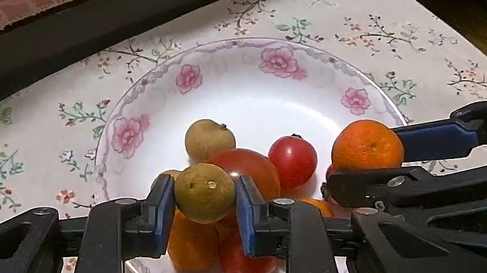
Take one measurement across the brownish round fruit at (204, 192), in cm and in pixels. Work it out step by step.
Physical size ~ 2.5 cm
Edges: (204, 163), (204, 224)
Size in the image = 224 - 163 = 61 px
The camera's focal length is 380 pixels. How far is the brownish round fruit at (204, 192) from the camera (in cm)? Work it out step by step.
Distance from the camera = focal length * physical size / size in the image = 380 * 2.5 / 61 = 15.6 cm
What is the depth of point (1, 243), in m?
0.078
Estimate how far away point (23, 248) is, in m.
0.073
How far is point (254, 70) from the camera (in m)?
0.260
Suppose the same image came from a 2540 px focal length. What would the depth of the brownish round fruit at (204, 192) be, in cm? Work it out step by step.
Distance from the camera = focal length * physical size / size in the image = 2540 * 2.5 / 61 = 104.1 cm
